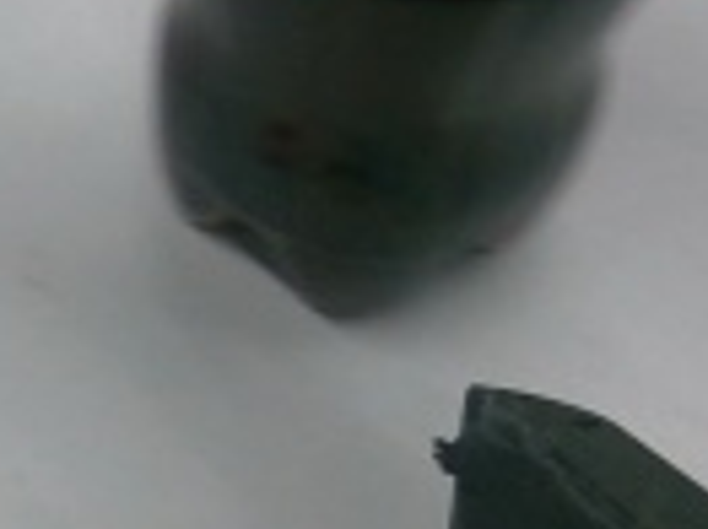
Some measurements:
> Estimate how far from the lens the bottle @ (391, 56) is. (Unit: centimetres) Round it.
15 centimetres.
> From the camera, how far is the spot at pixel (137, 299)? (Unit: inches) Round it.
7 inches.
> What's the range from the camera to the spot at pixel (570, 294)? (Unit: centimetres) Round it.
19 centimetres.
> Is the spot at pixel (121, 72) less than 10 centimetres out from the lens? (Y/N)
N.
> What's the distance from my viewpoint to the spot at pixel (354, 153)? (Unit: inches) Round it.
6 inches.
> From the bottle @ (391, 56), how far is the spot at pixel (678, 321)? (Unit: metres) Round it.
0.07 metres.
